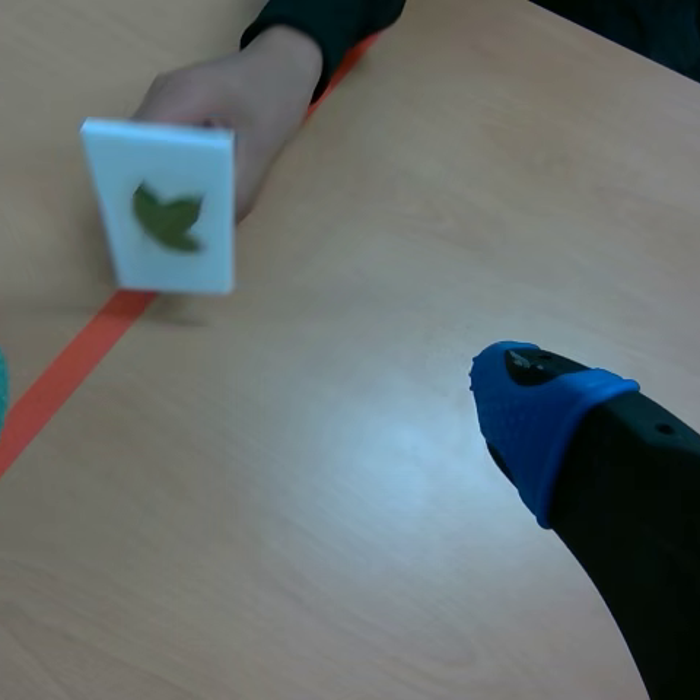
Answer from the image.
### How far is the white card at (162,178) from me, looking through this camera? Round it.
approximately 10 inches

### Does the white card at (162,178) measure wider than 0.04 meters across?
yep

